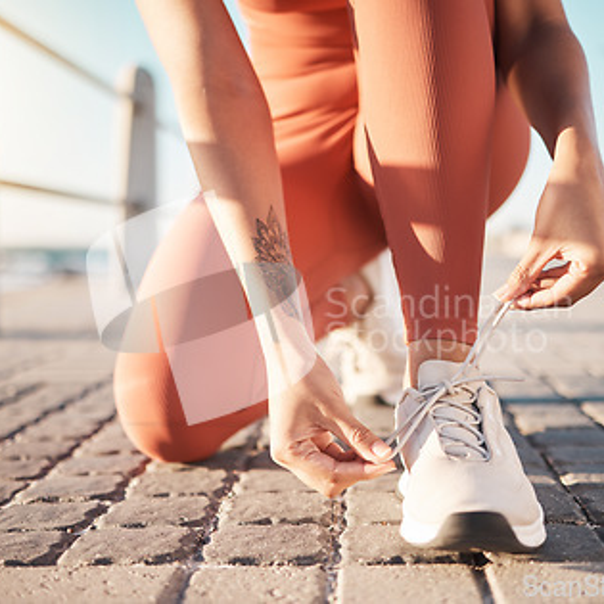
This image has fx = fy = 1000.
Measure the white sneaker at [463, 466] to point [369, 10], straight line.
35.1 centimeters
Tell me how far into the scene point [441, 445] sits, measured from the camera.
72.1 centimeters
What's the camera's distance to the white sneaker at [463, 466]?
70.7 centimeters
